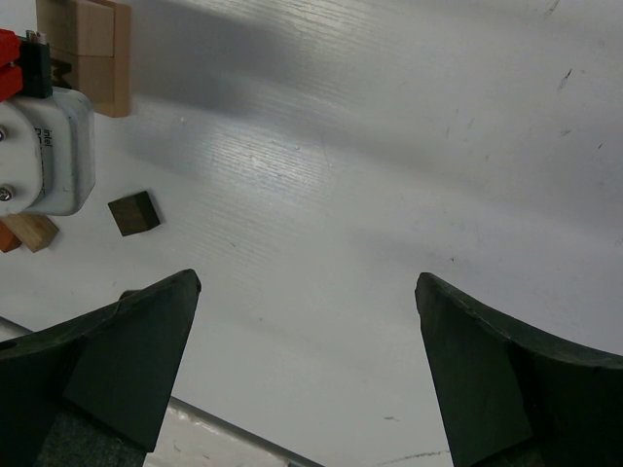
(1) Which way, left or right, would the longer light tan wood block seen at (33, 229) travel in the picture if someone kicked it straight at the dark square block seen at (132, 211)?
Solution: Right
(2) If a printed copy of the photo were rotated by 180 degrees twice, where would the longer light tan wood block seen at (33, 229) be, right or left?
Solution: Left
